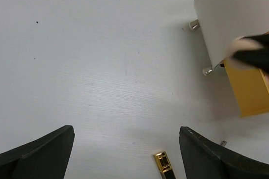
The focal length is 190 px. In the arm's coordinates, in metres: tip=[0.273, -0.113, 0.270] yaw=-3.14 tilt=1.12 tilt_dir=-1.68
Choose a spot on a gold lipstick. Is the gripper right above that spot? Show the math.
Gold lipstick: pixel (166, 170)
Spot straight below the gripper: (101, 144)
Error right in the picture ≈ 0.131 m
Error up in the picture ≈ -0.051 m
Picture right, in the arm's axes = (cos(yaw), sin(yaw)) = (cos(-3.14), sin(-3.14)) = (-1.000, -0.002)
Picture up, in the arm's axes = (-sin(yaw), cos(yaw)) = (0.002, -1.000)
Move = error right * picture right + error up * picture up = 0.131 * (-1.000, -0.002) + (-0.051) * (0.002, -1.000) = (-0.131, 0.051) m
New position = tip + move = (0.273, -0.113) + (-0.131, 0.051) = (0.142, -0.062) m
Length of the move = sqrt((-0.131)^2 + 0.051^2) = 0.141 m
Lined up (within 0.02 m)? 0.141 >= 0.02, so no
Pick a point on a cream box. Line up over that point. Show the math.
Cream box: pixel (234, 18)
Spot straight below the gripper: (101, 144)
Error right in the picture ≈ 0.200 m
Error up in the picture ≈ 0.204 m
Picture right, in the arm's axes = (cos(yaw), sin(yaw)) = (cos(-3.14), sin(-3.14)) = (-1.000, -0.002)
Picture up, in the arm's axes = (-sin(yaw), cos(yaw)) = (0.002, -1.000)
Move = error right * picture right + error up * picture up = 0.200 * (-1.000, -0.002) + 0.204 * (0.002, -1.000) = (-0.200, -0.204) m
New position = tip + move = (0.273, -0.113) + (-0.200, -0.204) = (0.073, -0.317) m
Length of the move = sqrt((-0.200)^2 + (-0.204)^2) = 0.286 m
Lined up before the move (within 0.02 m)? 0.286 >= 0.02, so no
